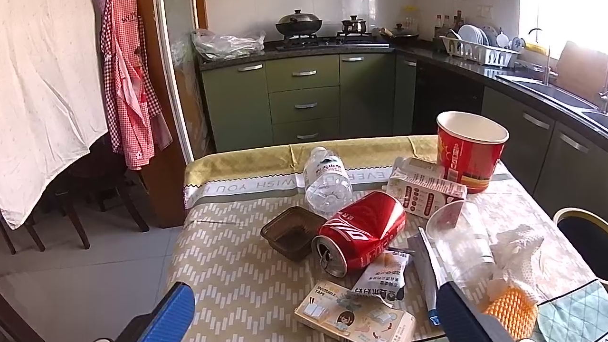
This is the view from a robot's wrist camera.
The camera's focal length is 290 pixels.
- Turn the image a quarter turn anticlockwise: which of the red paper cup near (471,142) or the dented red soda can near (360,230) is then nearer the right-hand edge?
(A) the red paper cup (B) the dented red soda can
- B
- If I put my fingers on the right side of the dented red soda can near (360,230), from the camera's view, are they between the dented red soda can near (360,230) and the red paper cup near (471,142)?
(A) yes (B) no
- A
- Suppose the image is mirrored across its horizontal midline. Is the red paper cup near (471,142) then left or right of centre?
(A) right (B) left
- A
